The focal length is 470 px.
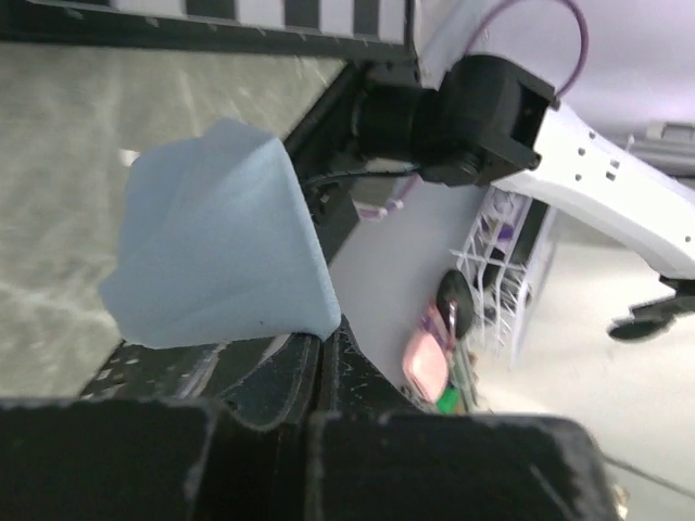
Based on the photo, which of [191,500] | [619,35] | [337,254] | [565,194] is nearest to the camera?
[191,500]

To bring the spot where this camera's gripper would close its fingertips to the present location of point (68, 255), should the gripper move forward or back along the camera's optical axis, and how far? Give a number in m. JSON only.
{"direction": "forward", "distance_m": 0.090}

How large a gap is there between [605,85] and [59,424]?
0.668m

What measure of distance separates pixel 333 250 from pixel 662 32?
0.419 m

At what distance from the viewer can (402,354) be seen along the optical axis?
2.075ft

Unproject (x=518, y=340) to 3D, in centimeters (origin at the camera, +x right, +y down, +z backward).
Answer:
(33.8, 15.8, -92.4)

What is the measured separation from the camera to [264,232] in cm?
13.1

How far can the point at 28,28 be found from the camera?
0.604ft

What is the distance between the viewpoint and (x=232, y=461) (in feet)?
0.137

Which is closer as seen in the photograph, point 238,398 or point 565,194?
point 238,398

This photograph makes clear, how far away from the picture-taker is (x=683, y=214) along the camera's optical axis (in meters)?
0.360

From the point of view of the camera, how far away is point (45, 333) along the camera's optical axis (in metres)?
0.238

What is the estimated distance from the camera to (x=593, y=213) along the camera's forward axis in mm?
356

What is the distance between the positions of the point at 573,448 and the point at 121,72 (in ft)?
0.879

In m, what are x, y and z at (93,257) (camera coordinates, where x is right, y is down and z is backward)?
(-0.136, -0.001, -0.250)

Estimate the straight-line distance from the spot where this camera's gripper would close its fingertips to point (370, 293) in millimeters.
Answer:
373

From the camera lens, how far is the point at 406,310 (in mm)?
611

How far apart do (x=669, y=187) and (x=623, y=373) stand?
50.88 inches

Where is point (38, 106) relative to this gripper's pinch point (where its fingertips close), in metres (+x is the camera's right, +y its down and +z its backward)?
(-0.134, -0.088, -0.062)

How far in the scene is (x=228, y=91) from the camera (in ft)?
0.971

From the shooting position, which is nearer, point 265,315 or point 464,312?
point 265,315

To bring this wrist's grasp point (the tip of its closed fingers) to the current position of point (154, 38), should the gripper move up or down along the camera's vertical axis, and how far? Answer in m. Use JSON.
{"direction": "up", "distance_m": 0.126}

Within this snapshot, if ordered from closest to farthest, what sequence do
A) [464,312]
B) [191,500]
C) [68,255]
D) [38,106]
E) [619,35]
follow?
1. [191,500]
2. [38,106]
3. [68,255]
4. [619,35]
5. [464,312]

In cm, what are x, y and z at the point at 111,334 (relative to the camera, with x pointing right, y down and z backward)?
(-13.7, 4.3, -27.0)

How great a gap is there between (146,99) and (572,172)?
28.4 cm

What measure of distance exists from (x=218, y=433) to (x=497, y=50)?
0.670m

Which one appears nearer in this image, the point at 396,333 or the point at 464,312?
the point at 396,333
